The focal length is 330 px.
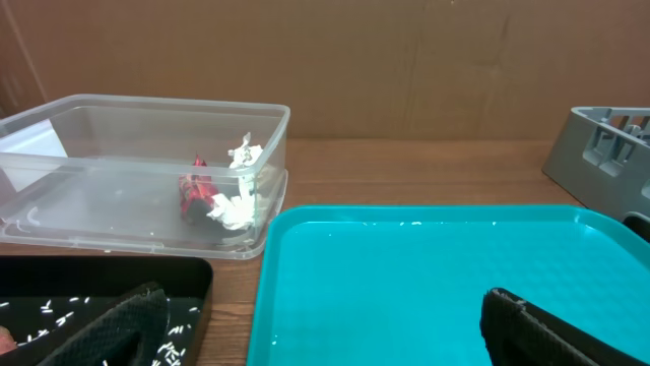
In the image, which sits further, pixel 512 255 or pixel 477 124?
pixel 477 124

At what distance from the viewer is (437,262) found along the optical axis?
34.0 cm

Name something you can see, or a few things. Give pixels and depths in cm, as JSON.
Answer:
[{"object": "cardboard wall", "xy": [405, 61], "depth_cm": 55.5}]

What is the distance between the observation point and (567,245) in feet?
1.214

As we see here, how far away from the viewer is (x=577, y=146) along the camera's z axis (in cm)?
46.9

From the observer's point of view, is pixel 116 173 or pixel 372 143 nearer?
pixel 116 173

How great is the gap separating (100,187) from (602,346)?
0.374 m

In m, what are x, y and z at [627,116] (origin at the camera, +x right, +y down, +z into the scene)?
(0.470, -0.105, 0.509)

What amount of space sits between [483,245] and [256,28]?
1.478 ft

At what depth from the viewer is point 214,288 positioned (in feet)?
1.010

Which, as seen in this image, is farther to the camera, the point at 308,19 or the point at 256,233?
the point at 308,19

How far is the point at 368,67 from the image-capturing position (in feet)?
1.832

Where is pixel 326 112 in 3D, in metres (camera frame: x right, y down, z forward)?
(0.001, -0.129, 0.597)

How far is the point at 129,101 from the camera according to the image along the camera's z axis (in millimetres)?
448

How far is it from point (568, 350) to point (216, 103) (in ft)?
1.484

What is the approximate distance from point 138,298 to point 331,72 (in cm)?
52.8

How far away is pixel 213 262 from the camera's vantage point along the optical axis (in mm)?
335

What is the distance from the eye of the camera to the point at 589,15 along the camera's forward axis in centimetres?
53.3
